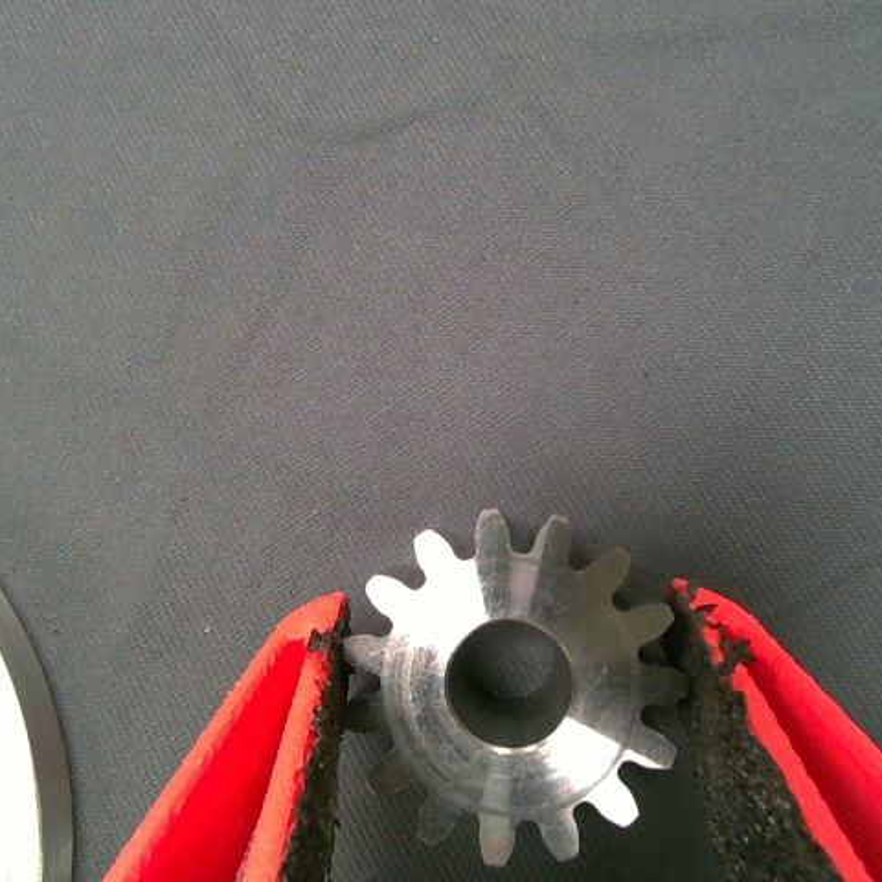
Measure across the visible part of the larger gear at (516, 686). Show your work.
Actual size ≈ 3.8 cm
Endpoints: (370, 695), (682, 677)
Size in pixels = √((682 - 370)² + (695 - 677)²) = 313 px
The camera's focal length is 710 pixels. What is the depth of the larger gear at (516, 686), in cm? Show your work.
Distance from the camera = focal length × actual size / size in pixels = 710 × 3.8 / 313 = 8.6 cm
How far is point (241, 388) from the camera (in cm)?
11.0
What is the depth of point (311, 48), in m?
0.115
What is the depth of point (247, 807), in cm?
6.8
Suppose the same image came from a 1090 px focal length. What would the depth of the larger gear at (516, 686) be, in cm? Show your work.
Distance from the camera = focal length × actual size / size in pixels = 1090 × 3.8 / 313 = 13.2 cm
